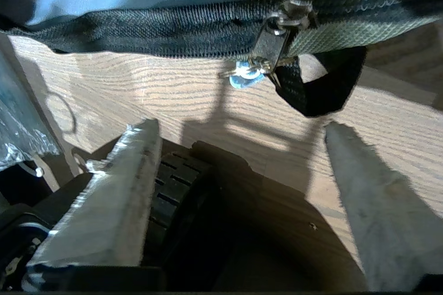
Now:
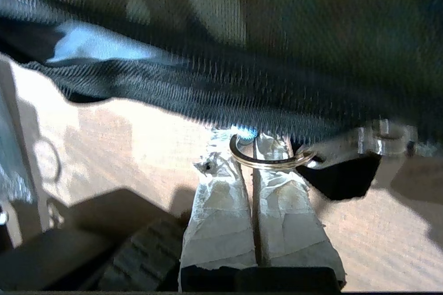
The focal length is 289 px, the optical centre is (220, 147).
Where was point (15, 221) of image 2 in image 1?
[49, 172]
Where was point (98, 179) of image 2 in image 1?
[111, 123]
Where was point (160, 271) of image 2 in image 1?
[175, 197]
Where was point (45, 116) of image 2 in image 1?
[47, 69]
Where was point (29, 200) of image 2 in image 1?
[56, 153]
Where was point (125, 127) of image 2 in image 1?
[123, 68]
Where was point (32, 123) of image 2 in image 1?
[38, 78]
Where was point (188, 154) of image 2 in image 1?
[188, 86]
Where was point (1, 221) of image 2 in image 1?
[38, 174]
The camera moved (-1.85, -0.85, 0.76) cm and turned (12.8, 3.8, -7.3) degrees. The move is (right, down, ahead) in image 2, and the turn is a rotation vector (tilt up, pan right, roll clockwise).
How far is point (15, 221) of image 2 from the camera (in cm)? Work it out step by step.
Same point in image 1: (49, 172)
Lens distortion: small
Corrected for the turn = (49, 172) rotated by (-12.8, -3.8, 7.3) degrees = (9, 216)
Shift in x = 9 − 15 = -6 px, too small to triangulate
Depth by eye ≈ 69.1 cm
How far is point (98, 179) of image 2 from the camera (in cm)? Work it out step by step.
Same point in image 1: (111, 123)
Lens distortion: small
Corrected for the turn = (111, 123) rotated by (-12.8, -3.8, 7.3) degrees = (88, 173)
Shift in x = 88 − 98 = -10 px
Pixels from centre = 88 − 220 = -132 px
Depth = (focal length × move right − pixels from centre × move ahead) / shift = (289 × (-1.85) − (-132) × 0.76) / (-10) = (-534.65 − (-100.32)) / (-10) = -434.33 / (-10) = 43.4 cm
